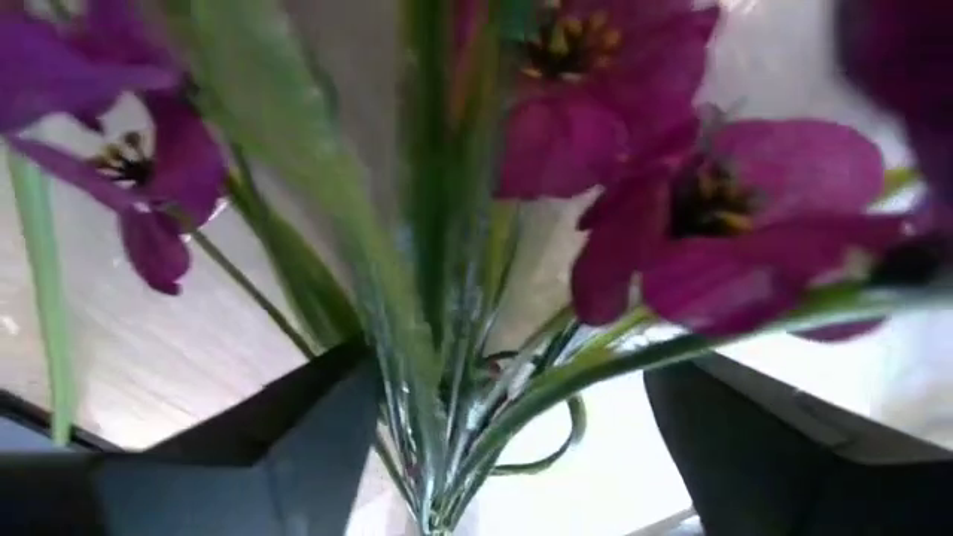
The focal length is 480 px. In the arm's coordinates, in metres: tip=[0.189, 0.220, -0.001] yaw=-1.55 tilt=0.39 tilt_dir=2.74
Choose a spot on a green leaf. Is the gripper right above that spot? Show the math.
Green leaf: pixel (32, 185)
Where the gripper would land: (521, 348)
Error right in the picture ≈ -0.106 m
Error up in the picture ≈ 0.032 m
Picture right, in the arm's axes = (cos(yaw), sin(yaw)) = (cos(-1.55), sin(-1.55)) = (0.021, -1.000)
Picture up, in the arm's axes = (-sin(yaw), cos(yaw)) = (1.000, 0.021)
Move = error right * picture right + error up * picture up = -0.106 * (0.021, -1.000) + 0.032 * (1.000, 0.021) = (0.030, 0.107) m
New position = tip + move = (0.189, 0.220) + (0.030, 0.107) = (0.219, 0.327) m
Length of the move = sqrt(0.030^2 + 0.107^2) = 0.111 m
Lined up (within 0.02 m)? 0.111 >= 0.02, so no
